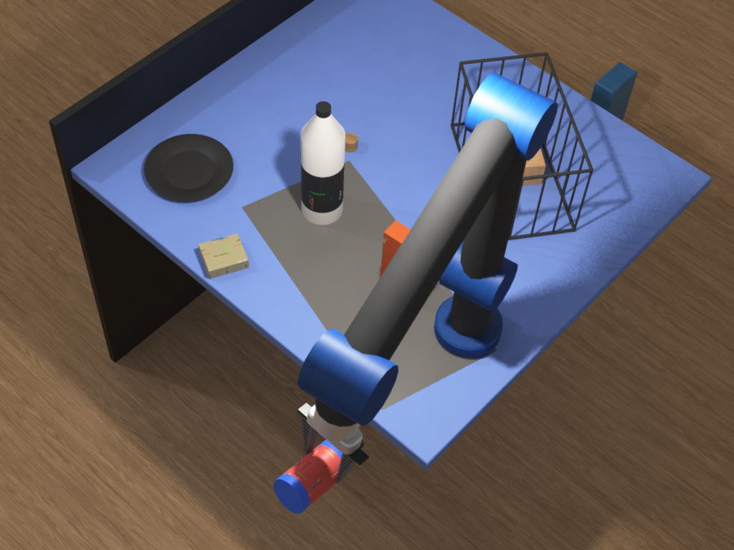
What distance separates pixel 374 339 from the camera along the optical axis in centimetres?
172.7

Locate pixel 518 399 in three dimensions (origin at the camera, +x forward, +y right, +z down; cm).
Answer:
(319.5, 40.5, 33.4)

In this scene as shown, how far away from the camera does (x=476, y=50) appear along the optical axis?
2838mm

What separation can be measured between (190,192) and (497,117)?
0.908 m

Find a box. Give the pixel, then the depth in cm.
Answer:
[223,256], 242.5 cm

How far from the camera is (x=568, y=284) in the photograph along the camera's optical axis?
8.037ft

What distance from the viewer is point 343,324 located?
7.780ft

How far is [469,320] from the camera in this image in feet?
7.472

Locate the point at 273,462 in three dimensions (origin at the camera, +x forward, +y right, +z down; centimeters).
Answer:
(305.9, -23.9, 48.1)

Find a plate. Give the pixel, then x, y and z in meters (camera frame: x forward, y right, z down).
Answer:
(188, 167), at (2.588, -0.386, -0.233)

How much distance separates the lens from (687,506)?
3.033m

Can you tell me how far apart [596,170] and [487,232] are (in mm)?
665

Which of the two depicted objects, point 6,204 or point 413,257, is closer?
point 413,257

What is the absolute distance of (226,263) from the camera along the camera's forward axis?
2415 mm

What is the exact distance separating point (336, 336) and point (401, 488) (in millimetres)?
1379

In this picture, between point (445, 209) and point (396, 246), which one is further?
point (396, 246)

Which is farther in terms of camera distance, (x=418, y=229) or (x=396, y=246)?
(x=396, y=246)

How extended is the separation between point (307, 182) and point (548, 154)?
0.574m

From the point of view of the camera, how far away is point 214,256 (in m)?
2.424
